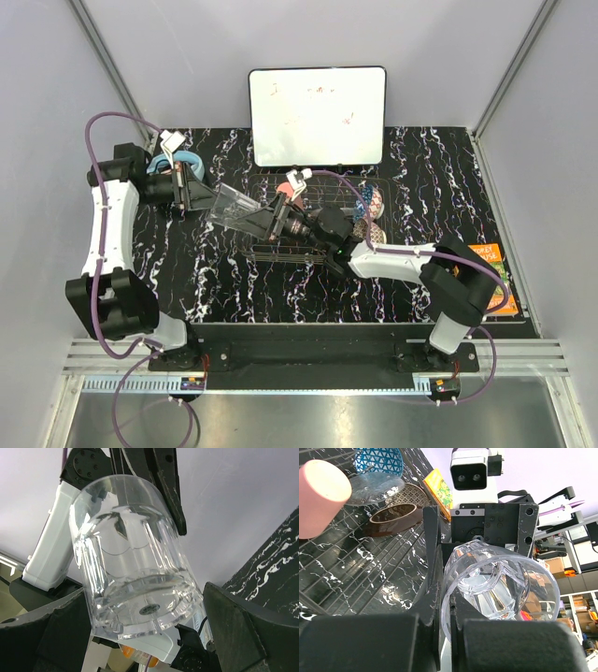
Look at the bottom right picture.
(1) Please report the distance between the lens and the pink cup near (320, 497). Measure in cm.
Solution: ~23.9 centimeters
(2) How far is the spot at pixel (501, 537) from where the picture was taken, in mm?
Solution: ~228 millimeters
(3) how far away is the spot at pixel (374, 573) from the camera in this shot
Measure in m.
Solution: ~0.440 meters
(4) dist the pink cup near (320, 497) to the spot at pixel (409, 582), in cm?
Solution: ~31.9 centimeters
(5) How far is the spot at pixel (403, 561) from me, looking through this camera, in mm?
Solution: ~523 millimeters
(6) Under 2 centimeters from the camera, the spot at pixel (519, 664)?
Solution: No
